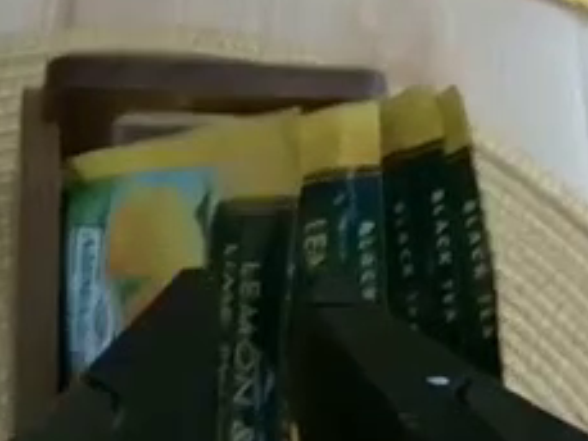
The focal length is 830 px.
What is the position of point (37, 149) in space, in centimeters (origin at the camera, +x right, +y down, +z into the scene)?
(-4.9, -1.3, 15.4)

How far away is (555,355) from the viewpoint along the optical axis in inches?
9.69

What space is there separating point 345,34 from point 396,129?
10.9 cm

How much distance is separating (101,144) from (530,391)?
0.469ft

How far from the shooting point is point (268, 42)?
0.814ft

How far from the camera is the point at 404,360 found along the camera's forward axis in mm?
80

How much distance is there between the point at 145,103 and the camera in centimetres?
15.7

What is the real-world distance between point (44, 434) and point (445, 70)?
222 mm

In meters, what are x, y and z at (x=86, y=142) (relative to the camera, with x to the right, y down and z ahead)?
(-0.040, -0.015, 0.156)

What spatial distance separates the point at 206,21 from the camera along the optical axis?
243 mm

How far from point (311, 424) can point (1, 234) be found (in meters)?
0.13

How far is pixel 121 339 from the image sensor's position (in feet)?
0.27

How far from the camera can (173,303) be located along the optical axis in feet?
0.30

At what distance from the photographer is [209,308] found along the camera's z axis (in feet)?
0.30

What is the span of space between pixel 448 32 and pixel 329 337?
0.20 metres

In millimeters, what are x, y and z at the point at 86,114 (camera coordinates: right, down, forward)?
(-40, -20, 155)

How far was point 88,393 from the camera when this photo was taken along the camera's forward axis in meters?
0.07
